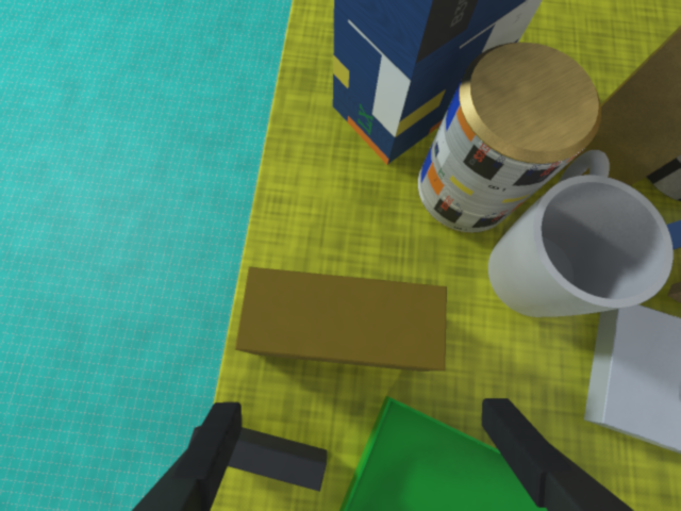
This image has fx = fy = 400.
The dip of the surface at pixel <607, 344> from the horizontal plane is 90°.
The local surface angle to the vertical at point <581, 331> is 90°.
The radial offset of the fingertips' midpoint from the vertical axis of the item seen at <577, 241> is 16.0 cm.
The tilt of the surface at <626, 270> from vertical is 3°.
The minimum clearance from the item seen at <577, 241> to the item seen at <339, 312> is 4.9 cm.
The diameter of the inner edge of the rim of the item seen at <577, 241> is 6.7 cm.
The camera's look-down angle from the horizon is 73°.
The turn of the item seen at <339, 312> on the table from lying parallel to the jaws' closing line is 6°.
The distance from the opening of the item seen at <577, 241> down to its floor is 7.5 cm.
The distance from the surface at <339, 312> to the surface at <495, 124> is 12.4 cm.
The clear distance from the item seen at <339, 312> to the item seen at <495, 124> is 6.1 cm.
